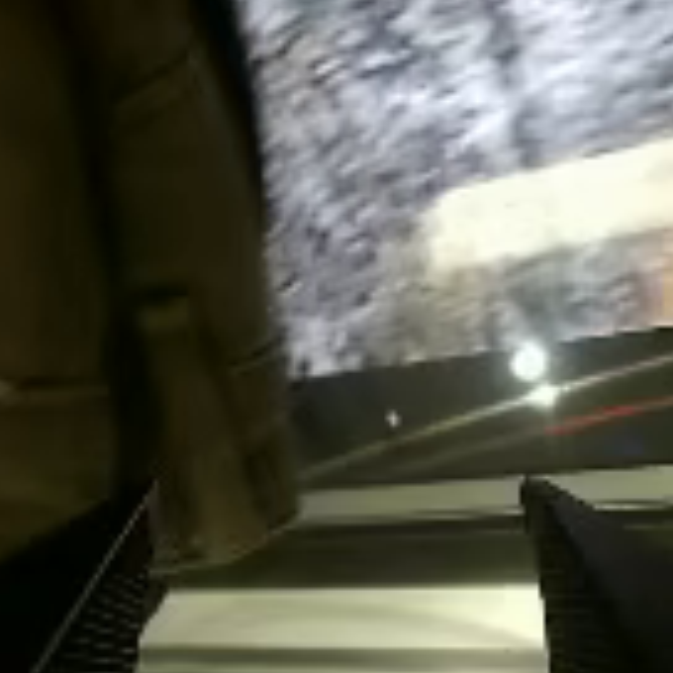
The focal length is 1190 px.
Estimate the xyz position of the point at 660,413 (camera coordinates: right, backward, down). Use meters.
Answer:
(0.075, -0.277, 0.018)

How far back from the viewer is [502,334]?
28.4 cm

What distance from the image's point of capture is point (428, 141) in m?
0.264

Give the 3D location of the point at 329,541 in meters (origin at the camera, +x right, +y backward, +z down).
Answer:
(-0.002, -0.351, 0.060)

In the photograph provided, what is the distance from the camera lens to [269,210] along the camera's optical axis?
0.292m

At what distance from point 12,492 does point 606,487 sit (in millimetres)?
148

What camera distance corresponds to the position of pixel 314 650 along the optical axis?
383 millimetres

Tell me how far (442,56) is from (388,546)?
149 mm

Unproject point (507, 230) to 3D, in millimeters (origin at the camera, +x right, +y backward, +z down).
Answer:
(38, -268, -24)

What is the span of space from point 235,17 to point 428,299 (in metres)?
0.080

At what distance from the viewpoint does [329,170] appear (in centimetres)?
27.9

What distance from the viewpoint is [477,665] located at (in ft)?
1.155

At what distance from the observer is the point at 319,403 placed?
0.322 metres

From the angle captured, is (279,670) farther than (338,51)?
Yes

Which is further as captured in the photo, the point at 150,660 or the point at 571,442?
the point at 150,660

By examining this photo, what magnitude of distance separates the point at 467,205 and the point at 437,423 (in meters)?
0.065

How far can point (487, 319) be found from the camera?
0.283 m

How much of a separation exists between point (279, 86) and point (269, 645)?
7.85 inches

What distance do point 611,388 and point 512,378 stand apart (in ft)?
0.079

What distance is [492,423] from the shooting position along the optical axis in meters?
0.299

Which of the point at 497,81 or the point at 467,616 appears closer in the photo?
the point at 497,81
